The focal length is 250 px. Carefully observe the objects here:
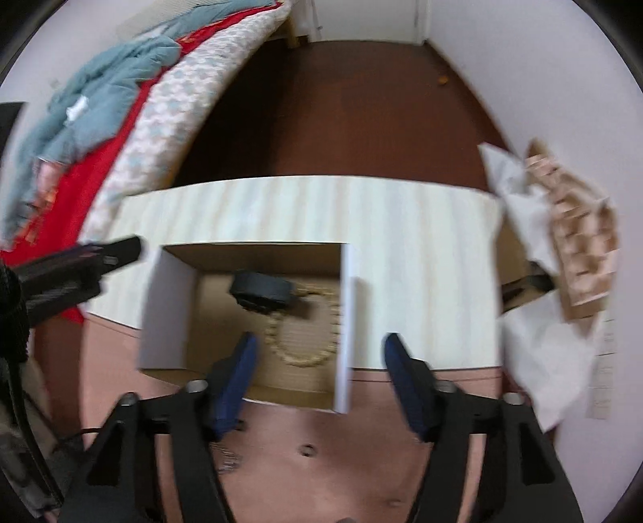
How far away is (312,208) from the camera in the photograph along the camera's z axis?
0.278 m

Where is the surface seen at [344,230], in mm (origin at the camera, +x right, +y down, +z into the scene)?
(27, -46, 266)

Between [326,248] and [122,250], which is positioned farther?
[326,248]

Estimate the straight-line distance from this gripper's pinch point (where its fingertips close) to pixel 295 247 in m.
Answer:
0.087

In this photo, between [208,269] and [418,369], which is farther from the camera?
[208,269]

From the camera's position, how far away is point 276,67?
4.073 feet

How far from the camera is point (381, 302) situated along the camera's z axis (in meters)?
0.236

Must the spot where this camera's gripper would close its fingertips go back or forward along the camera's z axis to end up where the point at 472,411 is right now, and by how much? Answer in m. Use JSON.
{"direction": "back", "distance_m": 0.069}

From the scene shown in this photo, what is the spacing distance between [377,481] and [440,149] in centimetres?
109.2

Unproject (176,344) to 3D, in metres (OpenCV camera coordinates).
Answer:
(-0.154, 0.076, 0.227)

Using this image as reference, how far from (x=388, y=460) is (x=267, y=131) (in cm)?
119.2

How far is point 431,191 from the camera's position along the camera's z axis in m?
0.271

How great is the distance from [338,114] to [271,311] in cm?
107.5

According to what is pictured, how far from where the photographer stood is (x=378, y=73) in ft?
3.603

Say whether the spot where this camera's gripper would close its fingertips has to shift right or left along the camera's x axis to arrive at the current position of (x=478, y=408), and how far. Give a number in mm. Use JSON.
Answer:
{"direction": "right", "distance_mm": 54}

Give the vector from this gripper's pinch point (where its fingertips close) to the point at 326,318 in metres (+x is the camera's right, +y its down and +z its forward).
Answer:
(0.006, 0.007, 0.106)

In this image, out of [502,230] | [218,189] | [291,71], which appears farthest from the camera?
[291,71]

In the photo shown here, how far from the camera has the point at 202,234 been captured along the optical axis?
0.939 feet

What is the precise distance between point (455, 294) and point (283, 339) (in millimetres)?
181

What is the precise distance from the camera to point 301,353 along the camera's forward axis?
0.226 m

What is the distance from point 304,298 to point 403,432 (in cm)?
16.7

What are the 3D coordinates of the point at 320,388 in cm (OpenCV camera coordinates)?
(0.1, 10.8, 21.5)

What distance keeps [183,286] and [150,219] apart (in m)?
0.162

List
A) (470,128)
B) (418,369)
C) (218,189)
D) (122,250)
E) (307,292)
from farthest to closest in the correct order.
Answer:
1. (470,128)
2. (218,189)
3. (307,292)
4. (122,250)
5. (418,369)

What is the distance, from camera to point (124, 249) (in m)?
0.122

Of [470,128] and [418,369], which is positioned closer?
[418,369]

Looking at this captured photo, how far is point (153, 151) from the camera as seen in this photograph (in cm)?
37.4
